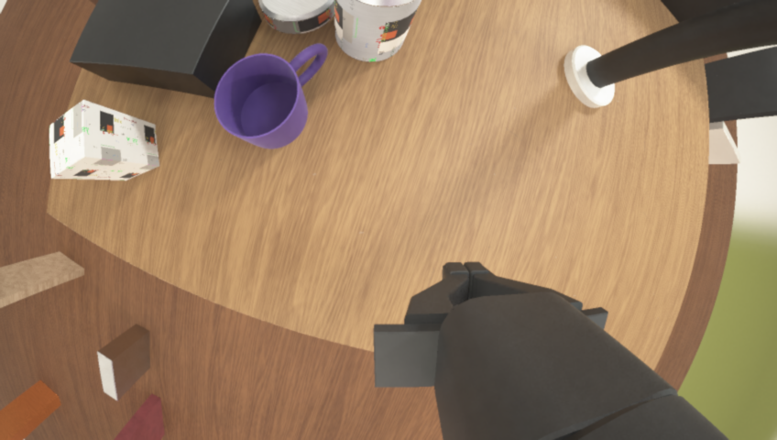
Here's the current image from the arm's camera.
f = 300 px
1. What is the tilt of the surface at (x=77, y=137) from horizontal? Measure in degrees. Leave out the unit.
0
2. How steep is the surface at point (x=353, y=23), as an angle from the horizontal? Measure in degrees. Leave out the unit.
90
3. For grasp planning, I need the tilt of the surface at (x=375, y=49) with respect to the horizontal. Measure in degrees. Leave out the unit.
90
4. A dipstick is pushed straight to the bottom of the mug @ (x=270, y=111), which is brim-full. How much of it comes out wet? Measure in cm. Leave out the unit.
6.2
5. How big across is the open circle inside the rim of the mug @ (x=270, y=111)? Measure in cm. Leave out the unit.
7.0
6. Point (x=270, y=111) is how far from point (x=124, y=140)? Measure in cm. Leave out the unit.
15.3
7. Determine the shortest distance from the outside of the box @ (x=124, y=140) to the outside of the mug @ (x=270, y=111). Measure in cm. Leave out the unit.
10.8
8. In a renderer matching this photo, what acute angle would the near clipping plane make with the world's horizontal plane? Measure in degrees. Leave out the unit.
10
